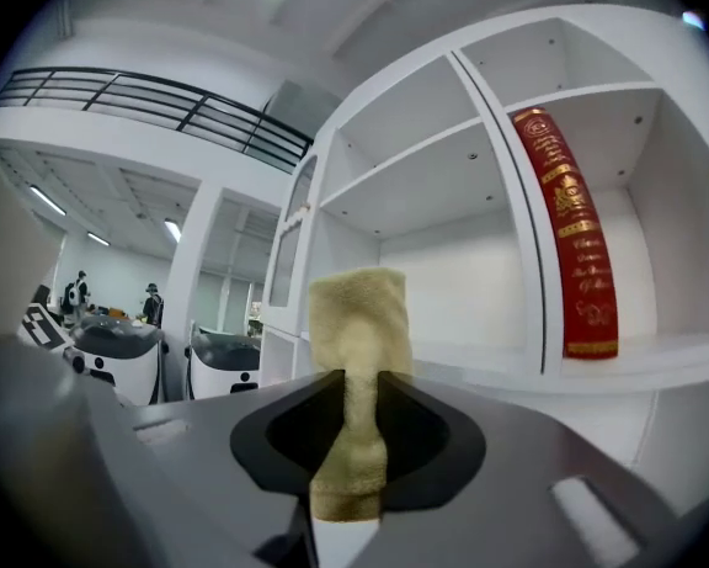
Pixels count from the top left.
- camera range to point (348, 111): 1241 mm
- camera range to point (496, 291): 326 mm
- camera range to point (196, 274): 1384 mm
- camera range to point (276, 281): 580 mm
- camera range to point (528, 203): 130 mm
